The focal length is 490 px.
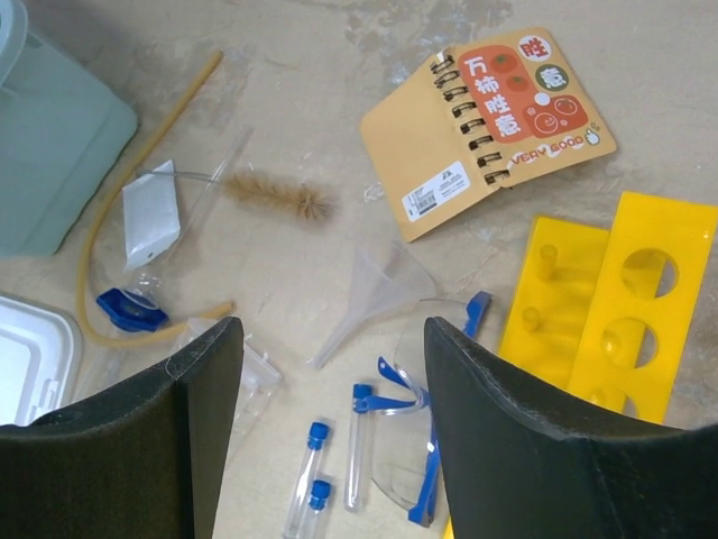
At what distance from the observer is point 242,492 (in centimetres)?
35.7

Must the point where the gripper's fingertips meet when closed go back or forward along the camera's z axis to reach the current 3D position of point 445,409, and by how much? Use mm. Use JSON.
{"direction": "back", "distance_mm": 29}

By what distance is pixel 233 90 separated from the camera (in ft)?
1.382

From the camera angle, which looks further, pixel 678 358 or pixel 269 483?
pixel 269 483

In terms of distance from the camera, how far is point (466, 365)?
0.338ft

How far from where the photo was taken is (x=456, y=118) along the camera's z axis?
12.65 inches

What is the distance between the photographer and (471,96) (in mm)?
318

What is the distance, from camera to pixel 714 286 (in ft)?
0.937

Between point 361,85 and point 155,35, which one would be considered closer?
point 361,85

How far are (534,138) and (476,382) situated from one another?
251 mm

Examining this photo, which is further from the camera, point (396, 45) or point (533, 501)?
point (396, 45)

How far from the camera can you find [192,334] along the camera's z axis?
0.371 m

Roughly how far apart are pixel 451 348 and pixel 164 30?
18.66 inches

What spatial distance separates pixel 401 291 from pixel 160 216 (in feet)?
0.718

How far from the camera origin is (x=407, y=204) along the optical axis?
1.137 ft

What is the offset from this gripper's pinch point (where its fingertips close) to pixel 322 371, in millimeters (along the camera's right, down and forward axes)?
(-19, 56, 204)

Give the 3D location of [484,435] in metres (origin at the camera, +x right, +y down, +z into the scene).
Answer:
(0.023, 0.030, 0.090)

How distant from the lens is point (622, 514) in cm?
5.3

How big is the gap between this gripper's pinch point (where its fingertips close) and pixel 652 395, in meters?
0.149

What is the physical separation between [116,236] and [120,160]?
74mm

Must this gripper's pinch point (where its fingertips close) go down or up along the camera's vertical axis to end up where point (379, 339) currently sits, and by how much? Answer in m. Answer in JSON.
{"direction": "down", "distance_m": 0.032}

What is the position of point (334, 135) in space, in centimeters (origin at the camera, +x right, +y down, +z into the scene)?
(-1.9, -10.5, 38.2)

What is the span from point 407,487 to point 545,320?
5.55 inches

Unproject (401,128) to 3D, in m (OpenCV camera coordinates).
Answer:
(0.029, -0.100, 0.349)

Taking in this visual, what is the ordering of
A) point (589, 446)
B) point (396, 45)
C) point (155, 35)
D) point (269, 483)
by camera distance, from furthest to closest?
point (155, 35), point (396, 45), point (269, 483), point (589, 446)

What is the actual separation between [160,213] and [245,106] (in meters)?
0.117

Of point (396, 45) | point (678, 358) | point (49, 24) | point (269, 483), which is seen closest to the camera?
point (678, 358)
